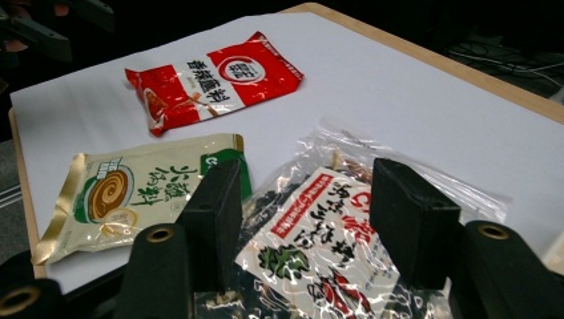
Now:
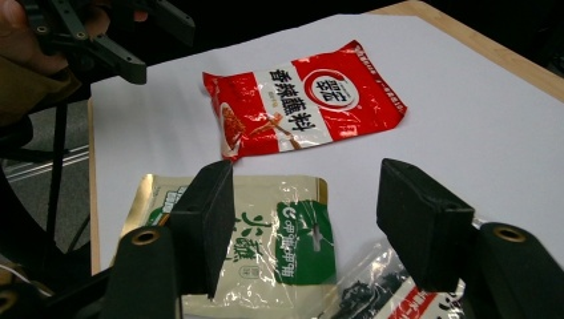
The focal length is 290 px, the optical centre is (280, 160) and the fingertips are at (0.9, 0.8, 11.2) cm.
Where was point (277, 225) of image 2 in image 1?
[200, 170]
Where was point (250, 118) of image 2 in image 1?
[172, 98]
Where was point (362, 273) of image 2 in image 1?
[271, 186]
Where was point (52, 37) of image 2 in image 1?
out of view
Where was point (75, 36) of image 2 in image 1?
out of view
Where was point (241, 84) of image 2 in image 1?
[161, 74]
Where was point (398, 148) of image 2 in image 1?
[299, 104]
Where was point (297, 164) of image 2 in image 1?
[215, 126]
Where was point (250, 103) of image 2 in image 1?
[171, 86]
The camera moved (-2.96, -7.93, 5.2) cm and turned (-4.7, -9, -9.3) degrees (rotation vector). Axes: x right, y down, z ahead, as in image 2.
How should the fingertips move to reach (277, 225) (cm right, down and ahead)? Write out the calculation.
Same point in image 1: (200, 170)
Lens distortion: small
Without the rotation = (200, 170) rotated by (4.7, 9, 9.3) degrees = (248, 137)
Shift in y = 137 - 225 = -88 px
Pixels from centre = 137 - 160 = -23 px
Depth = (focal length × move down - pixels from centre × move ahead) / shift = (290 × (-7.93) - (-23) × 5.2) / (-88) = (-2299.7 - (-119.6)) / (-88) = -2180.1 / (-88) = 24.8 cm
Right of the camera = (x - centre x) × depth / focal length = (277 - 280) × 24.8 / 290 = -0.3 cm
Down from the camera = (y - centre y) × depth / focal length = (225 - 160) × 24.8 / 290 = 5.6 cm
From the fingertips = (right, down, depth) - fingertips = (-0.3, 5.6, 24.8) - (0.9, 0.8, 11.2) = (-1.2, 4.8, 13.6) cm
If I closed now, would that point be between the fingertips? no
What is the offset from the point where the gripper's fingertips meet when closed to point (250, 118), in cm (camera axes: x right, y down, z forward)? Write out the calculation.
Same point in image 1: (172, 98)
Lens distortion: small
Without the rotation = (172, 98) rotated by (4.7, 9, 9.3) degrees = (232, 63)
Shift in y = 63 - 118 = -55 px
Pixels from centre = 63 - 160 = -97 px
Depth = (focal length × move down - pixels from centre × move ahead) / shift = (290 × (-7.93) - (-97) × 5.2) / (-55) = (-2299.7 - (-504.4)) / (-55) = -1795.3 / (-55) = 32.6 cm
Right of the camera = (x - centre x) × depth / focal length = (250 - 280) × 32.6 / 290 = -3.4 cm
Down from the camera = (y - centre y) × depth / focal length = (118 - 160) × 32.6 / 290 = -4.7 cm
From the fingertips = (right, down, depth) - fingertips = (-3.4, -4.7, 32.6) - (0.9, 0.8, 11.2) = (-4.3, -5.5, 21.4) cm
If I closed now, would that point be between the fingertips? no
